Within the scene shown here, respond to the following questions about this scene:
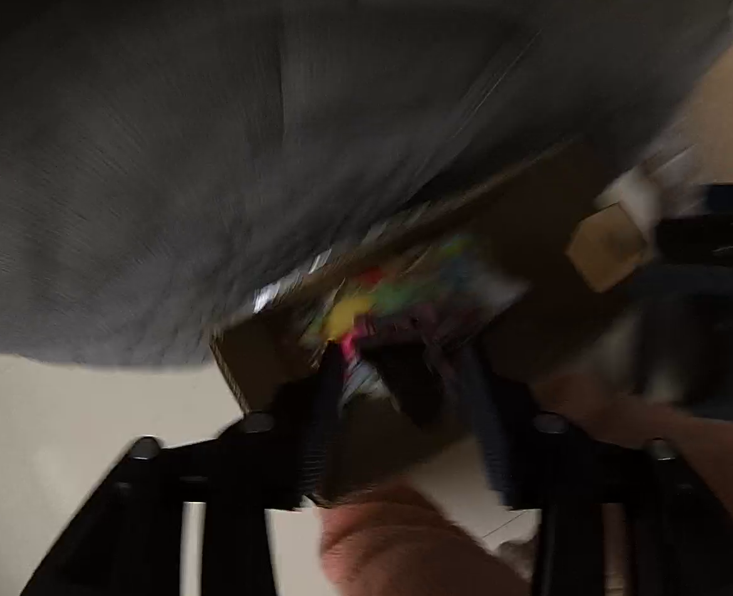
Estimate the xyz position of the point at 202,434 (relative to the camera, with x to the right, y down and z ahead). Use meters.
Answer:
(-0.330, 0.275, 0.687)

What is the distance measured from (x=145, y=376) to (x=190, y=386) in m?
0.109

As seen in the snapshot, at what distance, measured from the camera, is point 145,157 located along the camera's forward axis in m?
0.091

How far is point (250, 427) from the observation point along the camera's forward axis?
0.276 feet

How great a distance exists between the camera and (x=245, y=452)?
7.7 cm

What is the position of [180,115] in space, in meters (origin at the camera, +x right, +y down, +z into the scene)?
(-0.049, -0.045, 0.083)

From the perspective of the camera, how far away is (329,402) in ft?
0.328

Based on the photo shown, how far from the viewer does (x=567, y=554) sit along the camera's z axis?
48 millimetres

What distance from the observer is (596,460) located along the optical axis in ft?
0.219

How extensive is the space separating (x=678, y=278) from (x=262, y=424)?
12.6 cm

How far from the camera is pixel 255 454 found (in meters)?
0.076

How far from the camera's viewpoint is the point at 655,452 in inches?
2.47

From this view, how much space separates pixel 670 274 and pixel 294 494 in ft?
0.399

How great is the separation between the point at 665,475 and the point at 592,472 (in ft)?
0.056

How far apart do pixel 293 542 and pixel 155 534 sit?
776 millimetres

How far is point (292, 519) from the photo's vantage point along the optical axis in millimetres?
676

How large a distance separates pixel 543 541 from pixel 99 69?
0.404 ft

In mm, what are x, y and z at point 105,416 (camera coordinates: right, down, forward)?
(-575, 271, 676)
